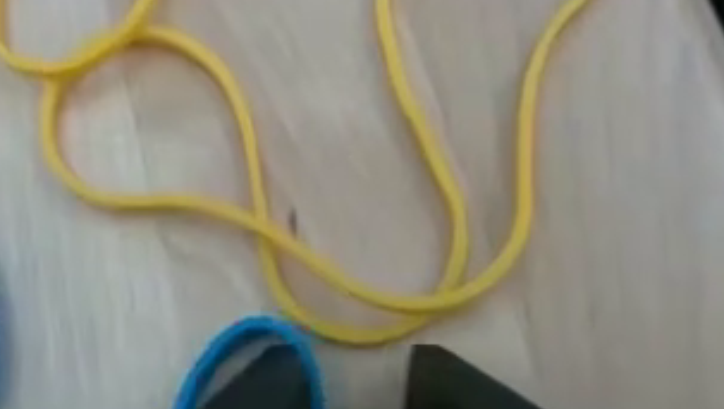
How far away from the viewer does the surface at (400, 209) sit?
4.5 inches

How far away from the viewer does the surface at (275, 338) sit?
4.3 inches

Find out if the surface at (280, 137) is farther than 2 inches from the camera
Yes

